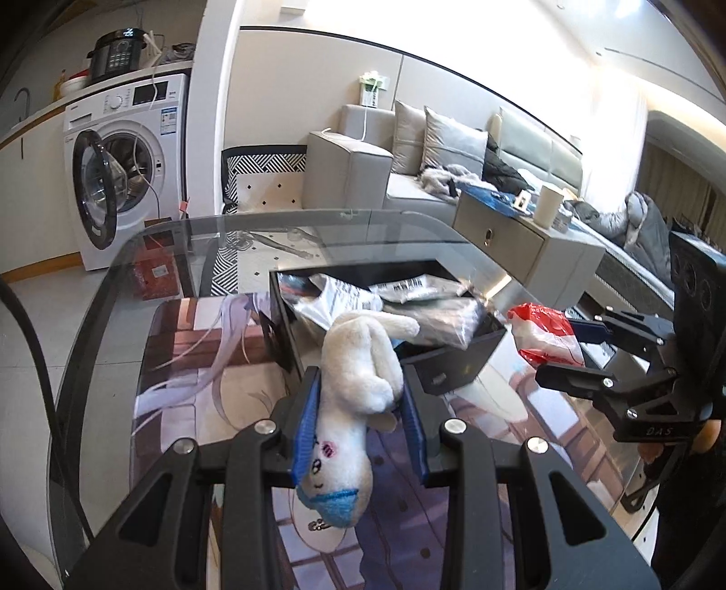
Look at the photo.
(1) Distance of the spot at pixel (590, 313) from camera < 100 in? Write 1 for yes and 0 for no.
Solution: 1
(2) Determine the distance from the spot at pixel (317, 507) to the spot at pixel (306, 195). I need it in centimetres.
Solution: ~166.6 cm
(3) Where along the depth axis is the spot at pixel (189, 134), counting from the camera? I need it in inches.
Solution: Maybe 31.8 in.
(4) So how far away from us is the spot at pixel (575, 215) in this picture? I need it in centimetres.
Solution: 156.7 cm.
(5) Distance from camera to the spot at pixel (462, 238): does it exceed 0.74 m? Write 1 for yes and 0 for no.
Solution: 0
